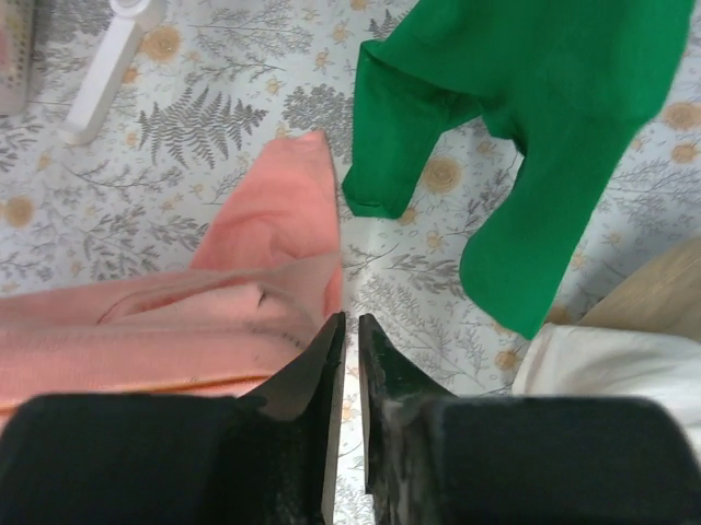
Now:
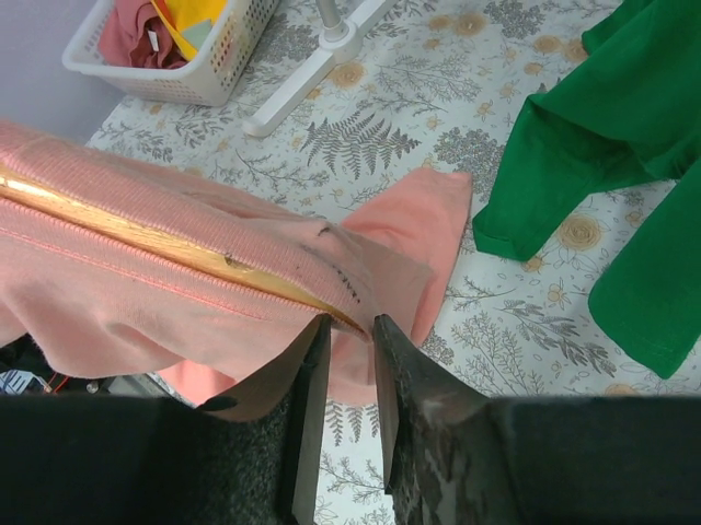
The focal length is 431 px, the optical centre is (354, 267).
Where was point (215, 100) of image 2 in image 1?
[9, 107]
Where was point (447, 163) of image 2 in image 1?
[300, 129]
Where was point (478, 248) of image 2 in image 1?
[354, 214]
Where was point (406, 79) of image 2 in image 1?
[231, 38]
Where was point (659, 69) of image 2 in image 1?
[473, 41]
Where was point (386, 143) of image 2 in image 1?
[231, 120]
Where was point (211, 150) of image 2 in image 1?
[32, 170]
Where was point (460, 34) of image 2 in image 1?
out of view
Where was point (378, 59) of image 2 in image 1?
[191, 18]
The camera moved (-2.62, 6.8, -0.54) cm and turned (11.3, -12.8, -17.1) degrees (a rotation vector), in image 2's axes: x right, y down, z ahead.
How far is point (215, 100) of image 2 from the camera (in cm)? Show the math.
Same point in image 1: (9, 107)
Lens distortion: small
Corrected for the turn = (9, 107) rotated by (-11.3, 12.8, 17.1) degrees = (197, 147)
Shift in y = 147 - 100 = 47 px
Pixels from centre = 147 - 267 = -120 px
Depth = (focal length * move down - pixels from centre * move ahead) / shift = (431 * 6.8 - (-120) * (-0.54)) / 47 = (2930.8 - 64.8) / 47 = 2866 / 47 = 61.0 cm
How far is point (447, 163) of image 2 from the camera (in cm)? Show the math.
Same point in image 1: (300, 129)
Lens distortion: small
Corrected for the turn = (300, 129) rotated by (-11.3, 12.8, 17.1) degrees = (425, 222)
Shift in y = 222 - 163 = 59 px
Pixels from centre = 222 - 267 = -45 px
Depth = (focal length * move down - pixels from centre * move ahead) / shift = (431 * 6.8 - (-45) * (-0.54)) / 59 = (2930.8 - 24.3) / 59 = 2906.5 / 59 = 49.3 cm
